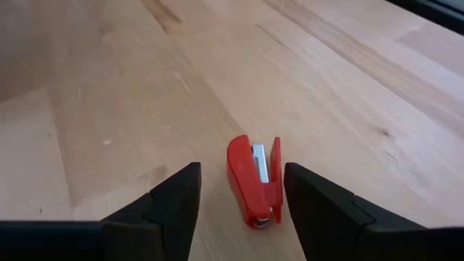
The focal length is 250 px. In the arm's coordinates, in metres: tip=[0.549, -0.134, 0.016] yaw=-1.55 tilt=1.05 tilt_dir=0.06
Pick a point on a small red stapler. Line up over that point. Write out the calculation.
Small red stapler: pixel (254, 182)
Going straight down, the gripper lands at: (241, 174)
Error right in the image: about 0.006 m
Error up in the image: about -0.004 m
Image right, in the arm's axes = (cos(yaw), sin(yaw)) = (cos(-1.55), sin(-1.55)) = (0.021, -1.000)
Image up, in the arm's axes = (-sin(yaw), cos(yaw)) = (1.000, 0.021)
Move = error right * image right + error up * image up = 0.006 * (0.021, -1.000) + (-0.004) * (1.000, 0.021) = (-0.004, -0.006) m
New position = tip + move = (0.549, -0.134) + (-0.004, -0.006) = (0.545, -0.140) m
Distance to move = sqrt((-0.004)^2 + (-0.006)^2) = 0.007 m
Lined up before the move (within 0.02 m)? 0.007 < 0.02, so yes
